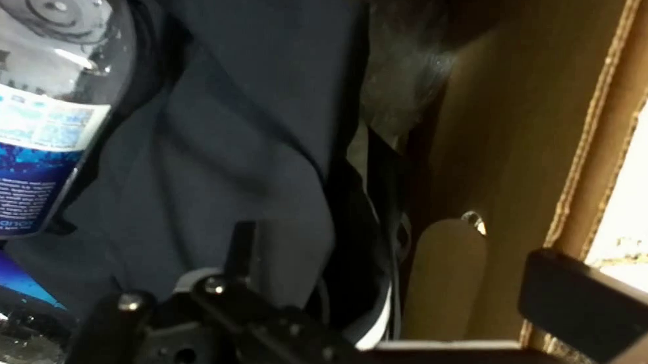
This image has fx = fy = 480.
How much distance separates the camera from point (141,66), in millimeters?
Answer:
195 millimeters from the camera.
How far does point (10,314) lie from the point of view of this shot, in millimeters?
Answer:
I'd say 274 millimeters.
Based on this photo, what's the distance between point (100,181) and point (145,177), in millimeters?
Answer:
36 millimeters
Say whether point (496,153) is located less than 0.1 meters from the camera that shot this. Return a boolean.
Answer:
false
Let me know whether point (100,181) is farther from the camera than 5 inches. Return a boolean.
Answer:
true
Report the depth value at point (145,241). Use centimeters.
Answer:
Maybe 19.6 centimeters.
